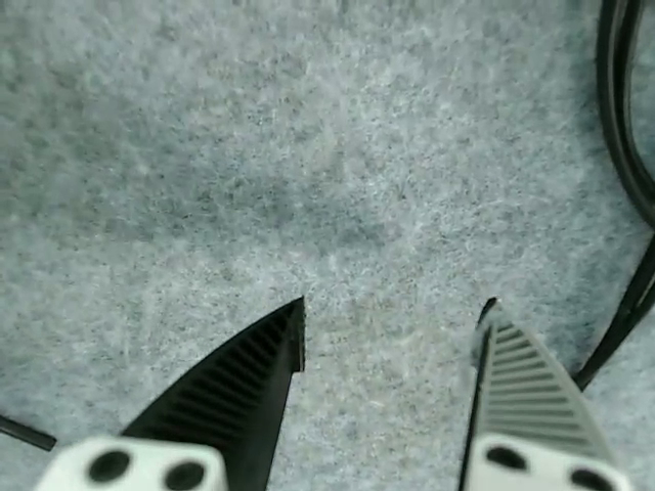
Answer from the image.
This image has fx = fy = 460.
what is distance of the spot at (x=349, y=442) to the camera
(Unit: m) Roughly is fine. Around 0.19 metres.
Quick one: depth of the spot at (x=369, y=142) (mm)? Around 126 millimetres.
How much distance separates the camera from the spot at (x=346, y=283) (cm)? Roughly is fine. Around 15 centimetres.
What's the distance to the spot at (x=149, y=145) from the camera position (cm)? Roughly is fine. Around 13 centimetres.
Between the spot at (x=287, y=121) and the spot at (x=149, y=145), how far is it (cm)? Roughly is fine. Around 4 centimetres.
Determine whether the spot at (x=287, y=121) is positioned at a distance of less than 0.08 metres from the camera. No.
